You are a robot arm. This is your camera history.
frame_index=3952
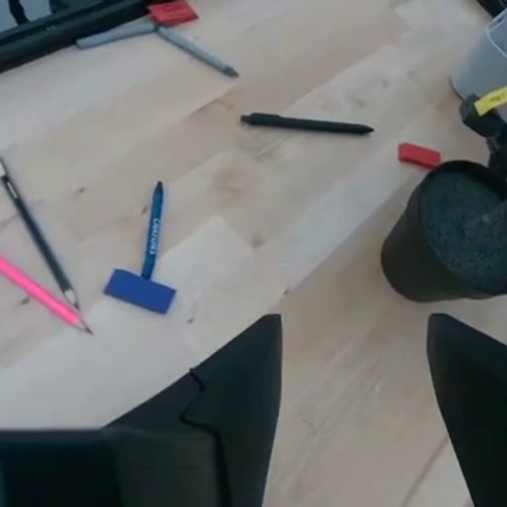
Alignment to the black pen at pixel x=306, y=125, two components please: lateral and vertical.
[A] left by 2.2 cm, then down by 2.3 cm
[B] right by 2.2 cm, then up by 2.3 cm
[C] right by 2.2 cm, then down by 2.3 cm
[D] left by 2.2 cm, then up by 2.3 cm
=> [D] left by 2.2 cm, then up by 2.3 cm
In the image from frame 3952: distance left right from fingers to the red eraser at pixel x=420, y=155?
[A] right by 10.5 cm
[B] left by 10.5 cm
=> [A] right by 10.5 cm
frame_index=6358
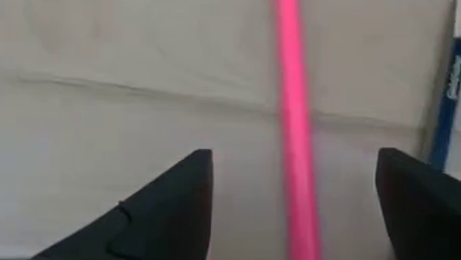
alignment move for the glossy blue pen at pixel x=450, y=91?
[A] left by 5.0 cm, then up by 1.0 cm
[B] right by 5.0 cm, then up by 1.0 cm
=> [B] right by 5.0 cm, then up by 1.0 cm
